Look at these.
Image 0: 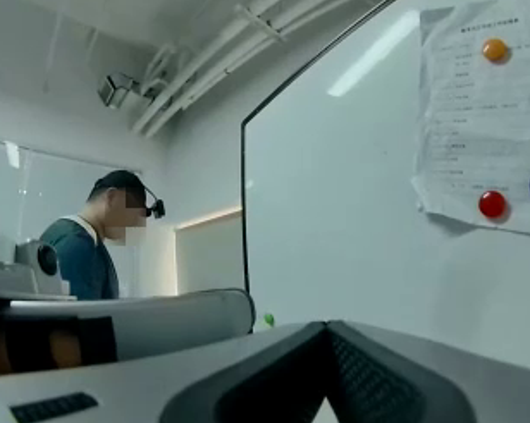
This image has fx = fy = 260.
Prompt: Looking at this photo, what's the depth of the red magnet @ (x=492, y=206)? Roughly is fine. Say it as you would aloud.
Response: eight inches

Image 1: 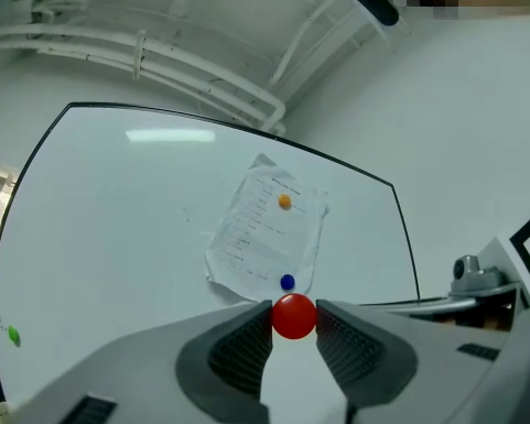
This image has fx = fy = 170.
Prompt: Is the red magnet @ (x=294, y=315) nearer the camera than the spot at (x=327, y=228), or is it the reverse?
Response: the red magnet @ (x=294, y=315)

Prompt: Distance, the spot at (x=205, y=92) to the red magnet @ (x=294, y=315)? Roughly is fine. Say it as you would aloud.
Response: seventy-two inches

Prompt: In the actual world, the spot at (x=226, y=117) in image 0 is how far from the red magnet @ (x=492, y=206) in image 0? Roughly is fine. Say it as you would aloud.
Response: ninety-six inches

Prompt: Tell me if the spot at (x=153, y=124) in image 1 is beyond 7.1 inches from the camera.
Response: yep

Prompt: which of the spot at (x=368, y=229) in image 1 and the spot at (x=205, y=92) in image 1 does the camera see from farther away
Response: the spot at (x=205, y=92) in image 1

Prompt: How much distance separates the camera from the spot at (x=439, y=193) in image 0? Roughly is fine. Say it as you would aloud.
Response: ten inches

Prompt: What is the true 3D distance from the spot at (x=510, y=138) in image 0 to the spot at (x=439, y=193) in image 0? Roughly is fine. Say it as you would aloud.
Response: four inches

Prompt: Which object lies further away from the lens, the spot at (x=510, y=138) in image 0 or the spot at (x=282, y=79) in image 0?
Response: the spot at (x=282, y=79) in image 0

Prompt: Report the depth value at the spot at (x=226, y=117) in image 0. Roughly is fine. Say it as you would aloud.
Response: ninety-four inches

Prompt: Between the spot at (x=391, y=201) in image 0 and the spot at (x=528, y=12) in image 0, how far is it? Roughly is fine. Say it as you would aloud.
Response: twelve inches

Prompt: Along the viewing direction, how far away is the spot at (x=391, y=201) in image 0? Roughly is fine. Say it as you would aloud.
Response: thirteen inches

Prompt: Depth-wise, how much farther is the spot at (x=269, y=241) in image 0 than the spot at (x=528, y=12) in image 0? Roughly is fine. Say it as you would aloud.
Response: eighteen inches

